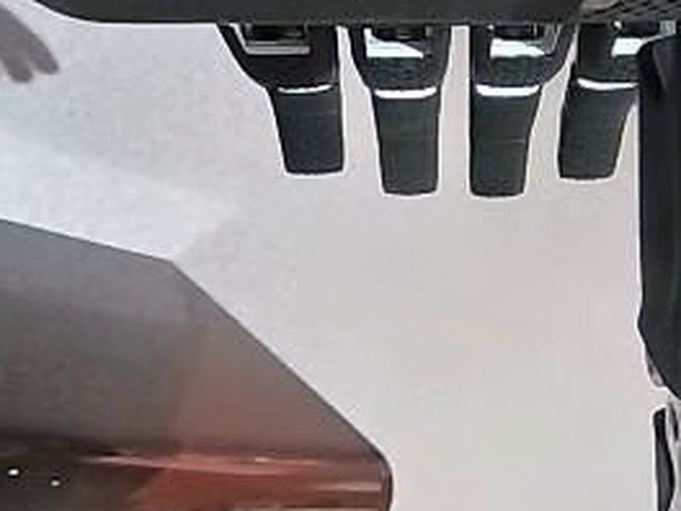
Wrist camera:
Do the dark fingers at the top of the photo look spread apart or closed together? They look open, with visible gaps between them.
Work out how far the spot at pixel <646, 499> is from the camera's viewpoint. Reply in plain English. About 1.375 m.
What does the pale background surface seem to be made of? Smooth, plain material, perhaps a painted or laminated board
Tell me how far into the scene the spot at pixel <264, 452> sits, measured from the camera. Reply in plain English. Somewhere near 0.452 m.
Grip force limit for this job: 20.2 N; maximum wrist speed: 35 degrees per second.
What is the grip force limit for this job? The grip force limit is 20.2 N.
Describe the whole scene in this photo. Four dark, finger-like parts hang down from a black edge at the top, in front of a plain pale surface. A glossy panel with an angled edge, grey above and reddish-brown below, fills the lower left. More black parts run along the right side.
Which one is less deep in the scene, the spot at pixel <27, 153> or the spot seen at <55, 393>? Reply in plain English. Closer: the spot seen at <55, 393>
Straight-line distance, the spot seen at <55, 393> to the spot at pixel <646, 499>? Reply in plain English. It comes to 1.214 m.
